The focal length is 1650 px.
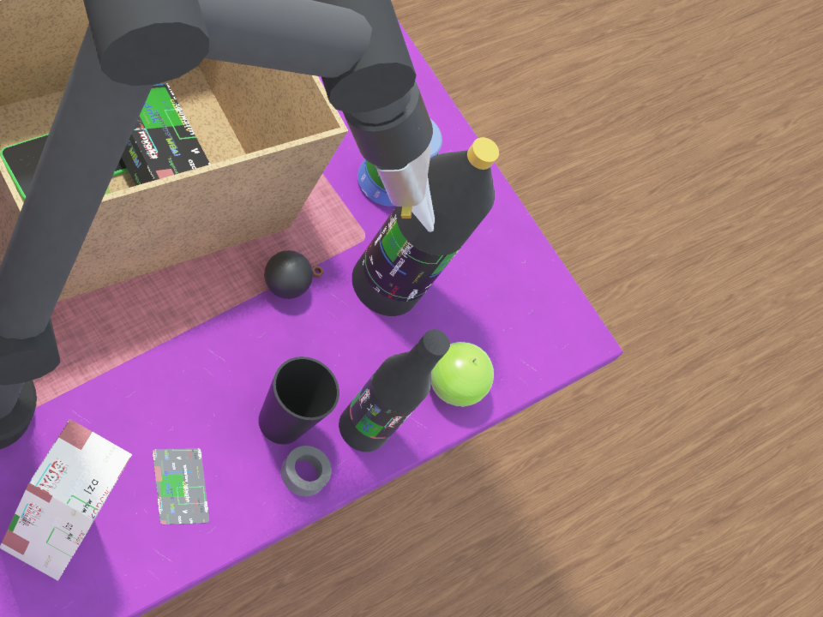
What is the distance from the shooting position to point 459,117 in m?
2.161

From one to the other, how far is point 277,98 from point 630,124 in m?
1.472

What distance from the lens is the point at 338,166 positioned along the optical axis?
2055mm

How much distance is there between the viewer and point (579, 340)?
81.39 inches

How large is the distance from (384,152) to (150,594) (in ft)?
1.817

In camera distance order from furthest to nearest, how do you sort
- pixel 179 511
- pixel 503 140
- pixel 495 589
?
pixel 503 140 → pixel 495 589 → pixel 179 511

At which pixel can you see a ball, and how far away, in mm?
[288,274], 1895 mm

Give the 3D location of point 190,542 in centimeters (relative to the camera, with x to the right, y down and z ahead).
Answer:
(-23.6, 25.0, 176.2)

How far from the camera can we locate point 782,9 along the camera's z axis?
3.559 metres

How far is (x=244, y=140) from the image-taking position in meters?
2.001

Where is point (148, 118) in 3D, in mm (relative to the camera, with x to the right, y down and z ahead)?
(-307, -222, 1924)

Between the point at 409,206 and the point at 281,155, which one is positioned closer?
the point at 409,206

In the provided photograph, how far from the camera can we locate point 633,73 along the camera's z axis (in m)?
3.315

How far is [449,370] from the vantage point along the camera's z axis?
1.906 metres

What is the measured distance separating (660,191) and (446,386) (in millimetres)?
1398

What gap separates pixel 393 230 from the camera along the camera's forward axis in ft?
6.117

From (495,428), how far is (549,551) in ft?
0.752

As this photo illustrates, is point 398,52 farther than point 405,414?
No
